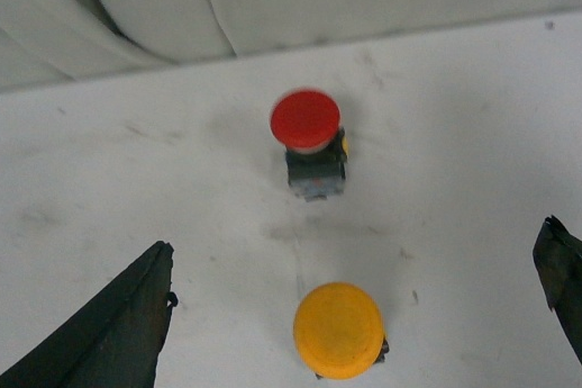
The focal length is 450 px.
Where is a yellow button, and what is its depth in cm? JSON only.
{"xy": [339, 328], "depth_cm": 18.4}
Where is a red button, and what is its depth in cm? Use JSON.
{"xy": [308, 141], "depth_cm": 23.5}
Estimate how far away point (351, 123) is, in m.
0.323
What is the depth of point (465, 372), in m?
0.234
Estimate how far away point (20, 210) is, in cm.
32.6
